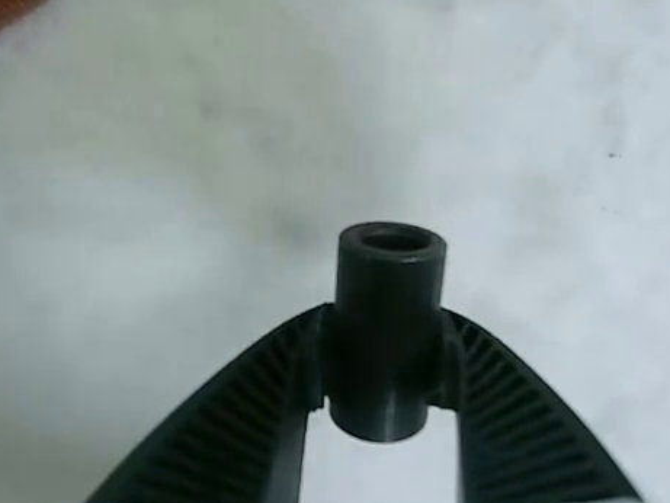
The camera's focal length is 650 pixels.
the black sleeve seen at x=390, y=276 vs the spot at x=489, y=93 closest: the black sleeve seen at x=390, y=276
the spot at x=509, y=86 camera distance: 13.5 cm
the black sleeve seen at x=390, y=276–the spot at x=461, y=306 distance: 4.5 cm
